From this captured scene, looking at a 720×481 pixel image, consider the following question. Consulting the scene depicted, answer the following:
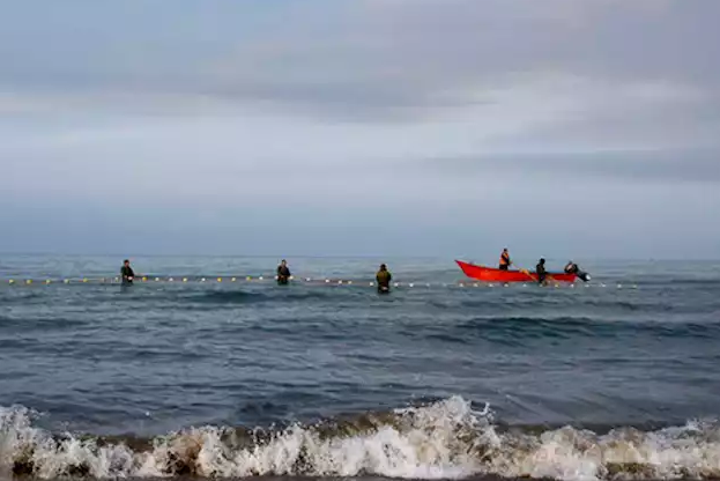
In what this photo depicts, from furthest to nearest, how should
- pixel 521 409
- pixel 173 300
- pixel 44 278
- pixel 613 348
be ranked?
pixel 44 278 > pixel 173 300 > pixel 613 348 > pixel 521 409

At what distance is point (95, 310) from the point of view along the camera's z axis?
95.7 ft

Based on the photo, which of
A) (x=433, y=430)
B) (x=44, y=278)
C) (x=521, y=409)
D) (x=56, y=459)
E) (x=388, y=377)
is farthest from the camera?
(x=44, y=278)

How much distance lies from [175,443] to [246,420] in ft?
6.42

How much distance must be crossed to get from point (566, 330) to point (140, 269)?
48.2 meters

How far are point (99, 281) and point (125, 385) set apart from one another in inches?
1253

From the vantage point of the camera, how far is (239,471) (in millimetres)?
9561

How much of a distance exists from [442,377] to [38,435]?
9002 millimetres

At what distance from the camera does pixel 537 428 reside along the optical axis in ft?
39.3

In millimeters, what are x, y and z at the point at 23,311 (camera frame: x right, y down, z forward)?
(-12164, 2629, 28000)

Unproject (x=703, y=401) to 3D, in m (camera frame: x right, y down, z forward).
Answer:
(5.68, 2.72, 14.87)

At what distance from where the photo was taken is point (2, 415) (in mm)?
10742

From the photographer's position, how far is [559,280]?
4744 centimetres

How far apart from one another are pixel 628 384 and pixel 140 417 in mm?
9623

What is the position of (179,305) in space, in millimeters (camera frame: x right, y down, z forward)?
(-7300, 2673, 32085)

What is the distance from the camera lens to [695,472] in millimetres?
10417

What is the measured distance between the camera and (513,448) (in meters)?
10.6

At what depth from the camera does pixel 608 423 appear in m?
12.6

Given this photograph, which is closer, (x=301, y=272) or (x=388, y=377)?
(x=388, y=377)

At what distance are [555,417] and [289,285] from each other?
1268 inches

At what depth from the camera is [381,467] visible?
9.90 m

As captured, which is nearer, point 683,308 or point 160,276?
point 683,308

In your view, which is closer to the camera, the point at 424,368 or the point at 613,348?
the point at 424,368
